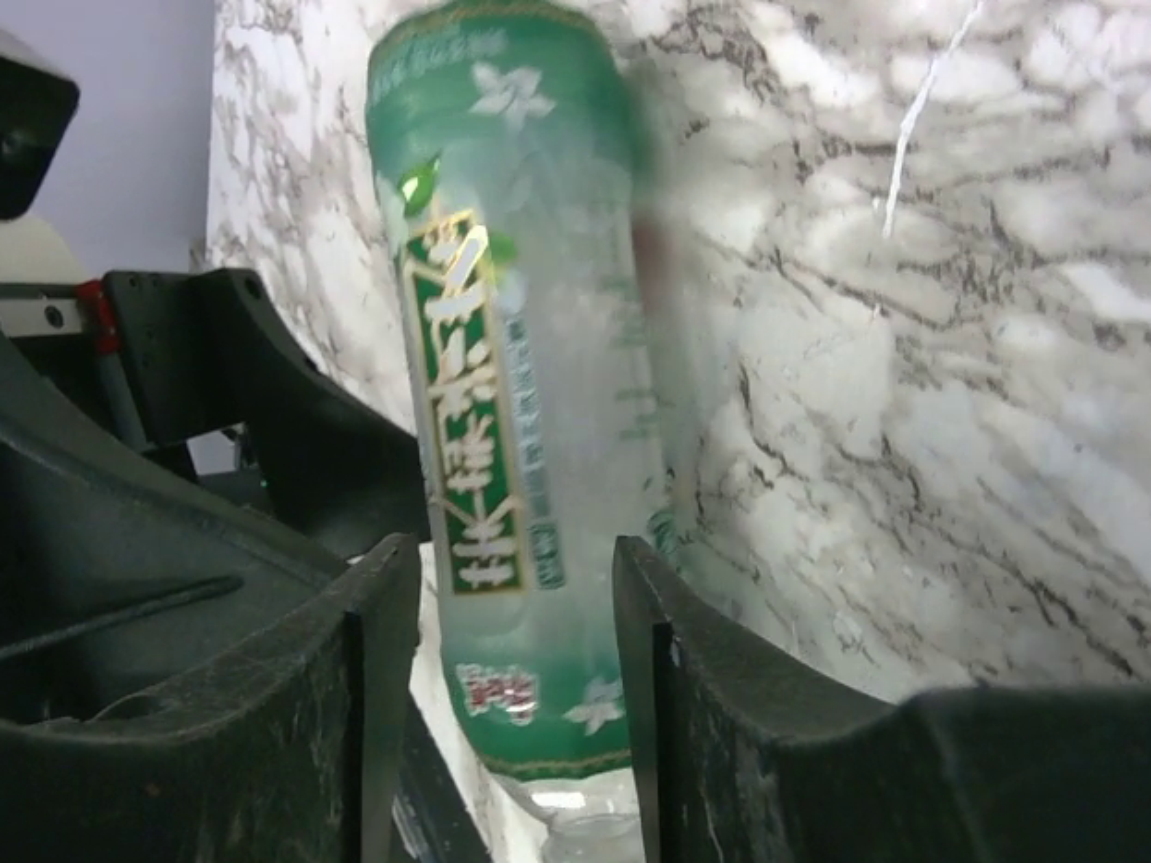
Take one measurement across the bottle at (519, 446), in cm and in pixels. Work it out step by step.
Physical size ≈ 5.4 cm
Edge pixels: (423, 460), (659, 426)
Apparent size = √((659 − 423)² + (460 − 426)²) = 238 px
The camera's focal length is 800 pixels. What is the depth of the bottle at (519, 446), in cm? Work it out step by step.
Distance from the camera = focal length × physical size ÷ apparent size = 800 × 5.4 ÷ 238 = 18.2 cm
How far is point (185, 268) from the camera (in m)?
0.696
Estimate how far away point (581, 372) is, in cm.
17.3
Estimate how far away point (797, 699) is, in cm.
7.2
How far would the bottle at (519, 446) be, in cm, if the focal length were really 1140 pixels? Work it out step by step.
Distance from the camera = focal length × physical size ÷ apparent size = 1140 × 5.4 ÷ 238 = 25.9 cm
